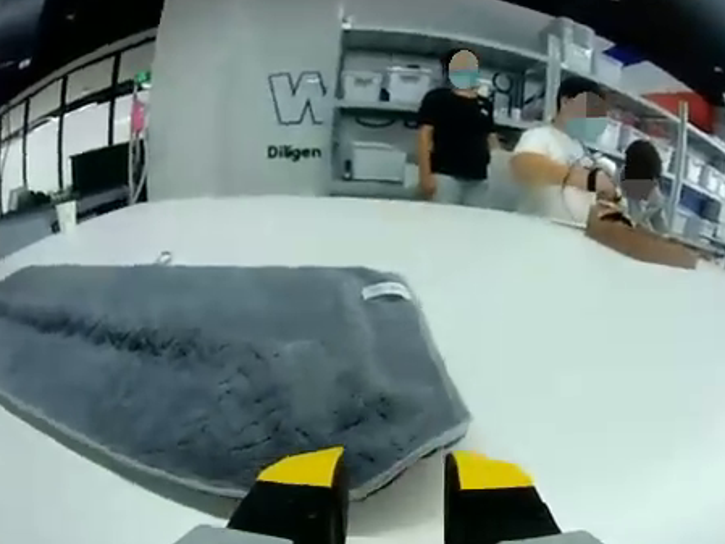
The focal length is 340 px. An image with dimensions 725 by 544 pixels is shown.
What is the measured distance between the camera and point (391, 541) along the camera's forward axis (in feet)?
0.381

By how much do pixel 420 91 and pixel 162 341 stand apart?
2.205 metres

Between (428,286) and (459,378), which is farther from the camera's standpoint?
(428,286)

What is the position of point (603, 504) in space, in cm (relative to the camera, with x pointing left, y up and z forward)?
(-12.7, -12.2, 11.6)

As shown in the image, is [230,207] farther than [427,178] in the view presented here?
No

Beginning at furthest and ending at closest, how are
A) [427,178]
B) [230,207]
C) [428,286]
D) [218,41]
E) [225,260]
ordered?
[218,41] > [427,178] > [230,207] > [225,260] > [428,286]

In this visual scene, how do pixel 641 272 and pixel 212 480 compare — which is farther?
pixel 641 272

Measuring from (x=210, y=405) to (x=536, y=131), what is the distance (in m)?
1.489

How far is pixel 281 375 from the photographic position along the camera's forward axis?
226 mm

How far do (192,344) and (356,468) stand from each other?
0.170 m

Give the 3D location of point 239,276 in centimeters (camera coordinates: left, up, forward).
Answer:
(15.1, -0.4, 40.1)

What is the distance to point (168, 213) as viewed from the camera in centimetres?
86.2

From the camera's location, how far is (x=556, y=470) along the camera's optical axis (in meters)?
0.146

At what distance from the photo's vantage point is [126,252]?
51.0 cm

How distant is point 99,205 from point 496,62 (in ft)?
11.191

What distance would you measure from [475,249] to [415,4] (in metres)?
2.864

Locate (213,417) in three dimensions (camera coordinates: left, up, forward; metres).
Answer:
(0.092, -0.086, 0.181)

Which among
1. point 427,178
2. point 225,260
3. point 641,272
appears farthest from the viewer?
point 427,178

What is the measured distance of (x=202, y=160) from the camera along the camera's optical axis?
2613 millimetres

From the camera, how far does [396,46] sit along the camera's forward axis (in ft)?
7.249

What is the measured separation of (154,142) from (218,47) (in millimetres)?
999

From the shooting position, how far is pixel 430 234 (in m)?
0.678

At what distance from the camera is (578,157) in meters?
1.148
